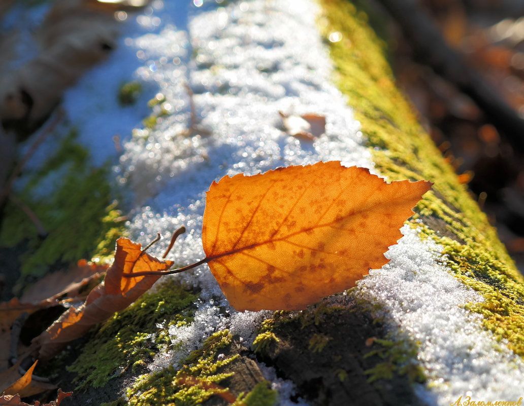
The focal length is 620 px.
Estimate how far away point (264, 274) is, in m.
0.142
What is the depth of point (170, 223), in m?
0.178
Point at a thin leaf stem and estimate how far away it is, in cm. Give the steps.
Position in the image: (167, 271)
Edges: (123, 277), (210, 260)
Size in pixels = √((210 - 123)² + (277 - 260)²) = 89 px
Real size ≈ 2.1 cm
Depth = focal length × real size / size in pixels = 620 × 2.1 / 89 = 14.6 cm
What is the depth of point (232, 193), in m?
0.143
